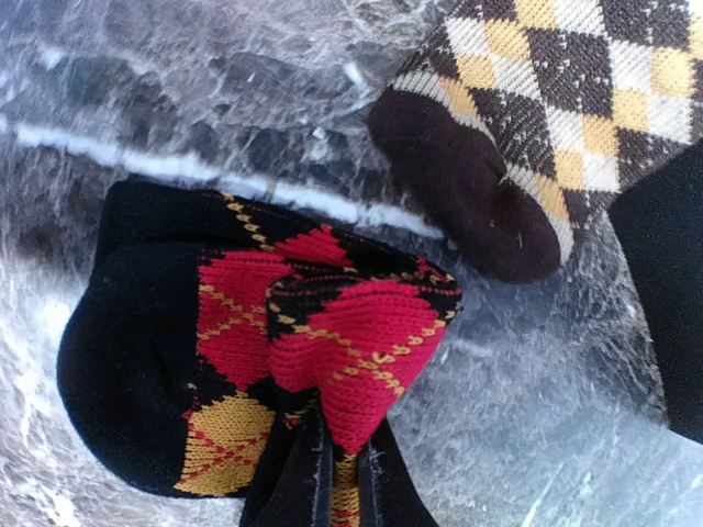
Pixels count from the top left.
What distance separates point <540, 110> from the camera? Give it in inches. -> Around 3.9 in.
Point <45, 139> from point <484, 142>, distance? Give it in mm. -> roughly 126 mm
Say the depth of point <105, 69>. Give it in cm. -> 8.4 cm from the camera.
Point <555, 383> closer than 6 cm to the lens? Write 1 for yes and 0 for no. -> 0
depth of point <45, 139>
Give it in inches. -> The camera is 3.2 in from point <45, 139>.
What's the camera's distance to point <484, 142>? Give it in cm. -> About 9.6 cm.
